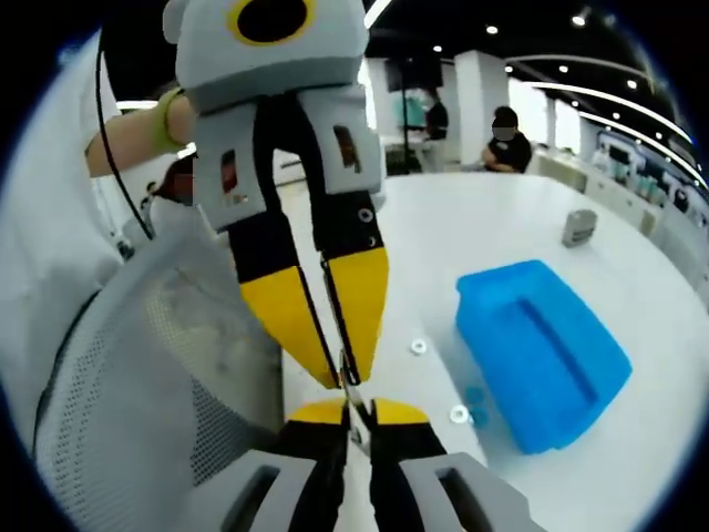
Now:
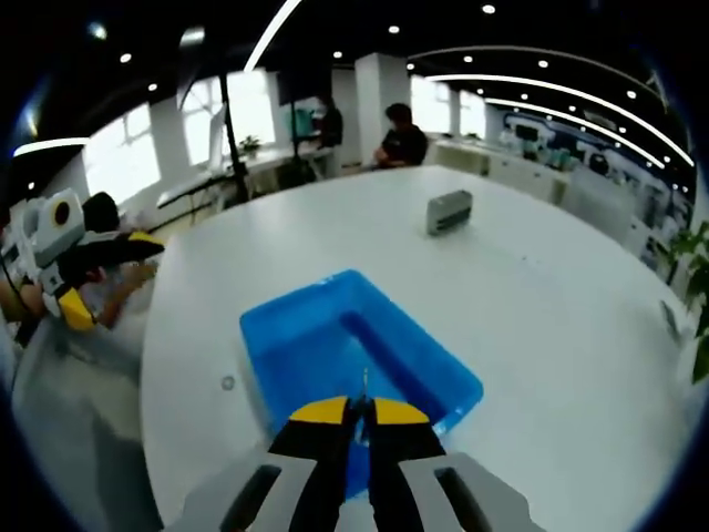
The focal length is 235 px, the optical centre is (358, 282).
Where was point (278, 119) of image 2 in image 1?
[385, 104]
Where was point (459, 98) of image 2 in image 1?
[554, 107]
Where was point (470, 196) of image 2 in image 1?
[595, 216]
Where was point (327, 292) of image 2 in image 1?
[517, 275]
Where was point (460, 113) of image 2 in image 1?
[555, 124]
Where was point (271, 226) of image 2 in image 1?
[418, 206]
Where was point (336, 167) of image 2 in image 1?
[441, 162]
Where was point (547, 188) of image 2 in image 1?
[638, 219]
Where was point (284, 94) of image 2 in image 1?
[394, 81]
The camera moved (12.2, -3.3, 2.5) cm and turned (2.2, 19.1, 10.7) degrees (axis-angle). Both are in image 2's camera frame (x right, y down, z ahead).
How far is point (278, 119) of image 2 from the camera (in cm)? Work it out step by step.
In image 1: (385, 104)
Lens distortion: too large to triangulate
Depth ≈ 318.7 cm
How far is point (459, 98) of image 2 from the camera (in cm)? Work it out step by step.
In image 1: (554, 107)
Lens distortion: too large to triangulate
Depth ≈ 403.4 cm
